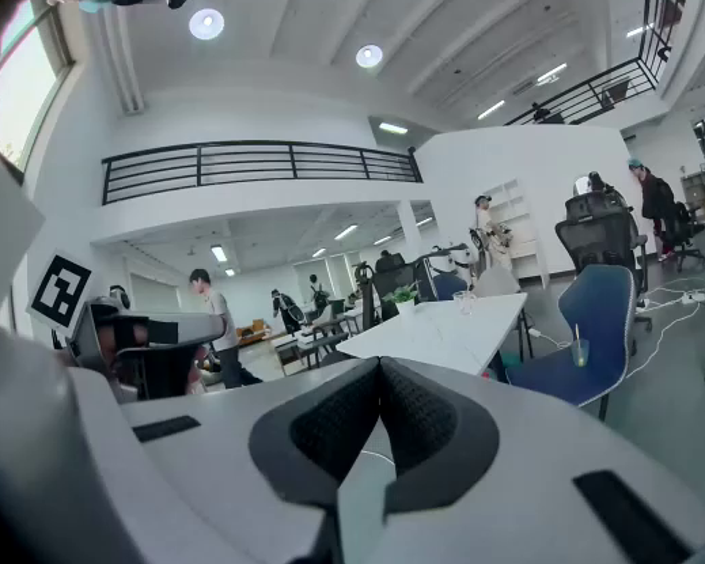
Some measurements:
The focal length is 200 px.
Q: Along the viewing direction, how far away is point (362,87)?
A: Somewhere near 3.68 m.
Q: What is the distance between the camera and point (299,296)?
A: Roughly 7.34 m.
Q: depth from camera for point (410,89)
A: Somewhere near 4.15 m.
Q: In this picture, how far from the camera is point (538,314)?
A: That's 1.83 m.
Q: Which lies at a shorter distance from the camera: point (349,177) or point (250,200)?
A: Pretty sure it's point (250,200).
